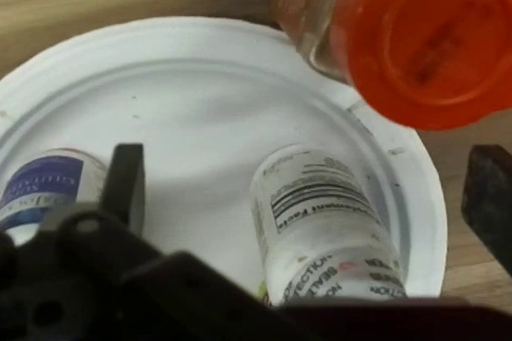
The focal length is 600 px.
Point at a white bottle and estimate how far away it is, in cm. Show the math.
Pixel: (323, 210)
Edges: (257, 233), (379, 217)
Span in pixels = sqrt((379 - 257)**2 + (233 - 217)**2) = 123 px
True span ~ 4.5 cm
Depth = focal length * true span / span in pixels = 600 * 4.5 / 123 = 22.0 cm
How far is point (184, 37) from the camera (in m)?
0.22
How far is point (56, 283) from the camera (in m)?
0.11
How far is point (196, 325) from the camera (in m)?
0.08
